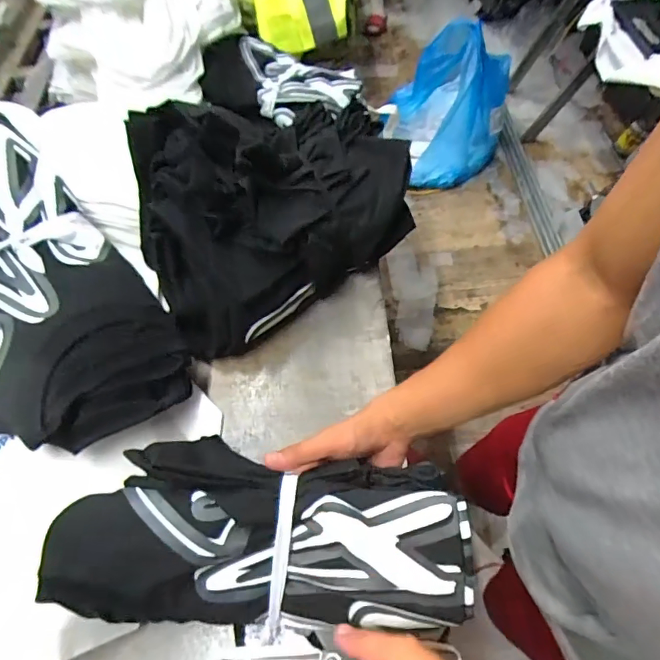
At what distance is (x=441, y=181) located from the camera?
6.421 ft

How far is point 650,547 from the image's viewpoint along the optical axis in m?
0.276

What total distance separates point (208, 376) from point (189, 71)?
539mm

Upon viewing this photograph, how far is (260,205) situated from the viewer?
0.592 m

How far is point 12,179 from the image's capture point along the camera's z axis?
22.43 inches

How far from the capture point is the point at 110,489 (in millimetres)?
490

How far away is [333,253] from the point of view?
0.620m

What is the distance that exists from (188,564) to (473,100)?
201.2cm

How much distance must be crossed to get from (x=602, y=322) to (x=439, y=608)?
27.7 cm

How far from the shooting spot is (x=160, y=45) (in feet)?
2.550

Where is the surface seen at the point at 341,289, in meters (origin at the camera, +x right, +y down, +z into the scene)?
(0.016, -0.060, 0.697)

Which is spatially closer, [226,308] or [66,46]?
[226,308]

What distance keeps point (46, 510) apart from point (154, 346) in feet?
0.654

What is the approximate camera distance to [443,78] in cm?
192.0

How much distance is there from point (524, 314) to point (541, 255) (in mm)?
1508

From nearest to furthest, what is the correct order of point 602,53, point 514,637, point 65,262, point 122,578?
1. point 122,578
2. point 65,262
3. point 514,637
4. point 602,53

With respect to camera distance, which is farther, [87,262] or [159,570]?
[87,262]

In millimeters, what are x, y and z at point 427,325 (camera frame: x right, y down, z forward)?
(329, -15, 1576)

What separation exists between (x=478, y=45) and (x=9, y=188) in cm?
185.1

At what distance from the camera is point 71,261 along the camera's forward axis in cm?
54.7

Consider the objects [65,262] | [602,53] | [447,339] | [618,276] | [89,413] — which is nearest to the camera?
[618,276]

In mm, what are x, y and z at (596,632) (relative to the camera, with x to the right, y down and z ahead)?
(237, 270, 418)

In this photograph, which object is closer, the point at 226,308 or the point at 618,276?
the point at 618,276
